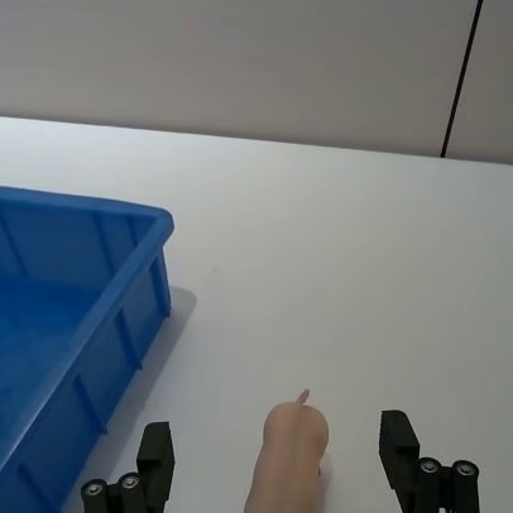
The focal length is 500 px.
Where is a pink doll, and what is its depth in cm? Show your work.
Pixel: (289, 483)
Edge pixels: (257, 461), (320, 467)
Apparent size = sqrt((320 - 257)**2 + (467 - 461)**2) = 63 px
Actual size ~ 2.7 cm
Depth = focal length * actual size / apparent size = 500 * 2.7 / 63 = 21.4 cm
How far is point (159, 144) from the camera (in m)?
0.506
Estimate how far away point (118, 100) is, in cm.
53.6
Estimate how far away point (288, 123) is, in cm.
51.5
